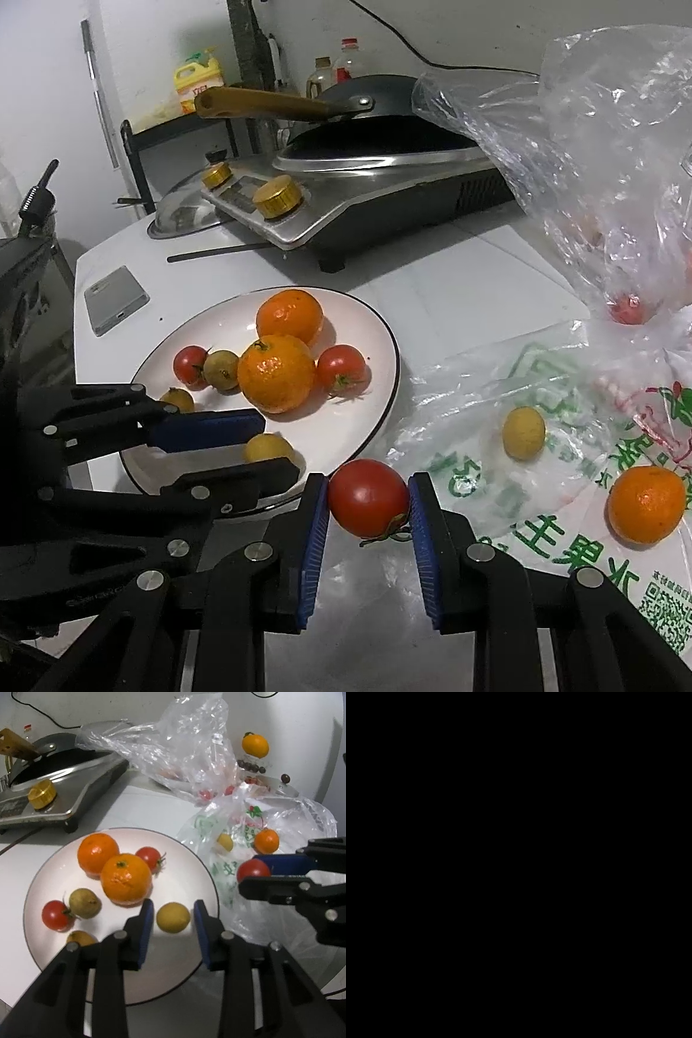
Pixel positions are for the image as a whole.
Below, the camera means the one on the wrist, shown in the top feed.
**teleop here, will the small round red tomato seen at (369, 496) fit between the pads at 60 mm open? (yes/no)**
Yes.

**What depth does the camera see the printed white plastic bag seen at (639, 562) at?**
129 mm.

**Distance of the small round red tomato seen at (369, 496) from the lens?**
110 mm.

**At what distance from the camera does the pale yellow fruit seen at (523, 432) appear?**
169 mm.

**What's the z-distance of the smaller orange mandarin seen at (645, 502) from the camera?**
121 mm.

